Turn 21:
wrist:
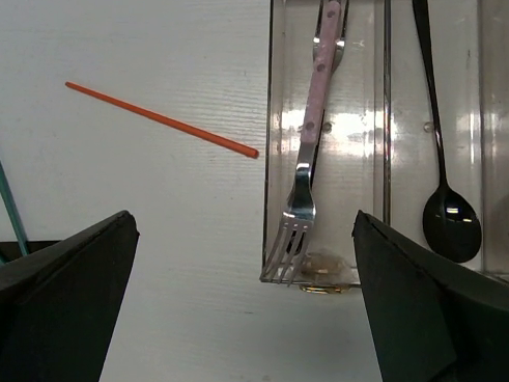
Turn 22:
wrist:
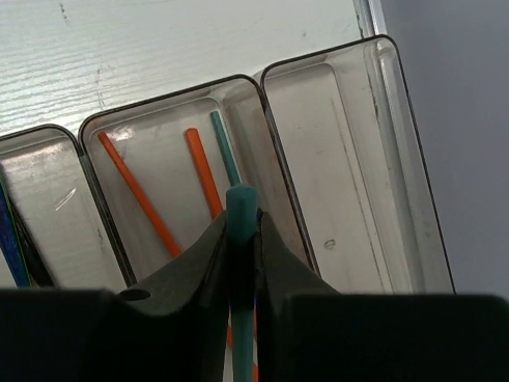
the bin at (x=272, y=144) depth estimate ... 10 inches
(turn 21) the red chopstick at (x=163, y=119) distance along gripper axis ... 7 inches
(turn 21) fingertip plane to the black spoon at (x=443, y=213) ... 3 inches
